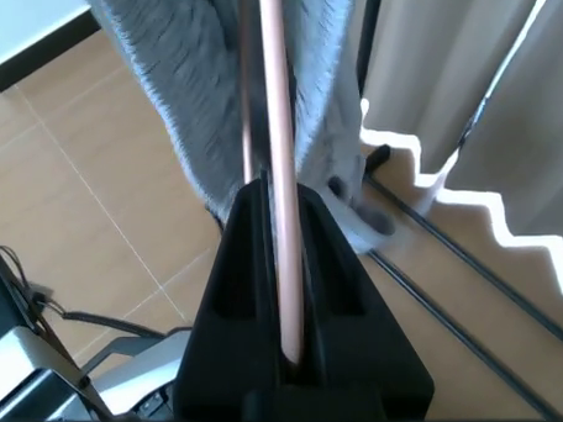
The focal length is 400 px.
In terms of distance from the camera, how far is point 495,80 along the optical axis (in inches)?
32.17

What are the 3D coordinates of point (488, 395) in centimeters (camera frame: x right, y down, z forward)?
(43.6, 39.1, 87.8)

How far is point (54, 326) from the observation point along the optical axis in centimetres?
98.7

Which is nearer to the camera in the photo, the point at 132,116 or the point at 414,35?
the point at 414,35

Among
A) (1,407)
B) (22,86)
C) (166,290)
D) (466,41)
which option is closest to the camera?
(1,407)

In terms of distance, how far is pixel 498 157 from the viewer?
3.069 feet

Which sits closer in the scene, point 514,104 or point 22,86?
point 514,104

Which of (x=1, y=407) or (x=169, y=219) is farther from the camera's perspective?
(x=169, y=219)

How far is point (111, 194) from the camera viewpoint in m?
1.15

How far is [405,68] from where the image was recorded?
916mm

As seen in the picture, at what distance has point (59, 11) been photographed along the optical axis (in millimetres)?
1415

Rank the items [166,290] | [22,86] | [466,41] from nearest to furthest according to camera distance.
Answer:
1. [466,41]
2. [166,290]
3. [22,86]

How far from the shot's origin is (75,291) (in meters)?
1.03

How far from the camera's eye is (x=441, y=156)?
3.526 ft

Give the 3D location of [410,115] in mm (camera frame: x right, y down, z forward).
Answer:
(322, -240, 1029)

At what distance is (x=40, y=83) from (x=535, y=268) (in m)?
1.62

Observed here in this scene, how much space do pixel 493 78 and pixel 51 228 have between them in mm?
1172

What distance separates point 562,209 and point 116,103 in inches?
50.08

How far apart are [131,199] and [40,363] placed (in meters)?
0.84

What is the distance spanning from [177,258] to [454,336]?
0.69 m

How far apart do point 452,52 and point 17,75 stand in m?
1.45

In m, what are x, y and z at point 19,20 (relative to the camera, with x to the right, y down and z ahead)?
(-0.943, -0.688, 1.349)

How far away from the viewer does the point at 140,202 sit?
1125mm
